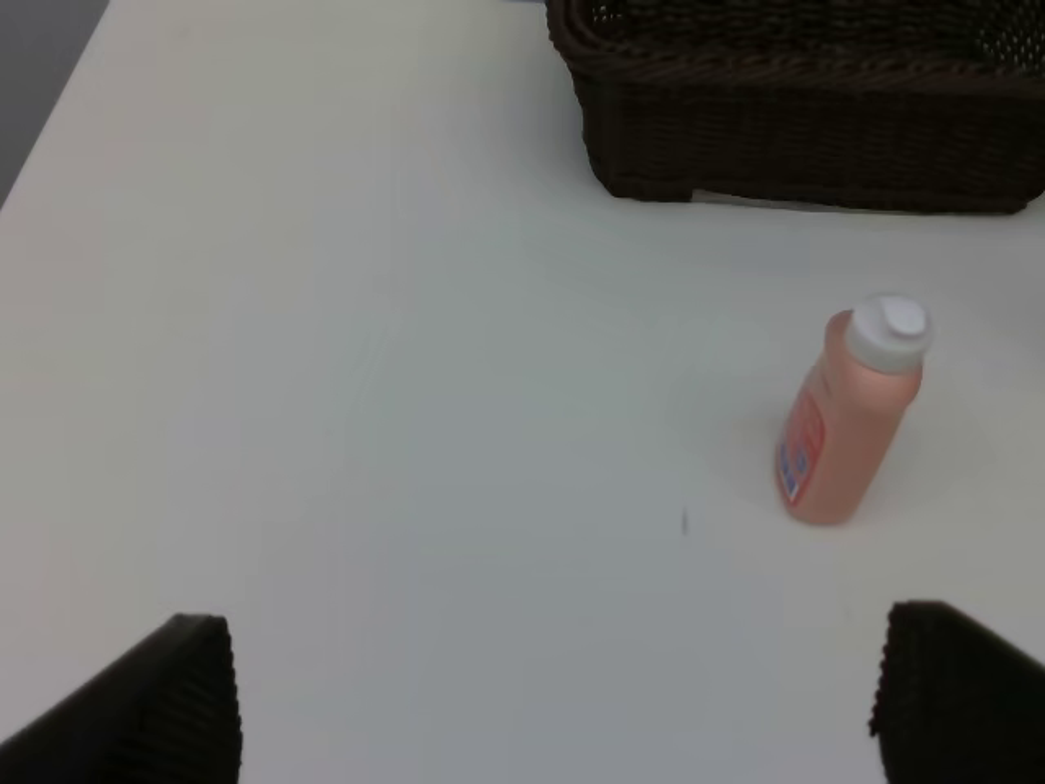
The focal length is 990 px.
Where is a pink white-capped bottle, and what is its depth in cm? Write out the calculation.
Pixel: (849, 415)
Opposite edges: (802, 386), (897, 428)
Span in the image = sqrt((897 - 802)^2 + (428 - 386)^2) = 104 px
True span: about 3.8 cm
Depth = focal length * true span / span in the image = 990 * 3.8 / 104 = 36.2 cm
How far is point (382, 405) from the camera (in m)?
0.447
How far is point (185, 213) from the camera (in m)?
0.518
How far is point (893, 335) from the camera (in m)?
0.329
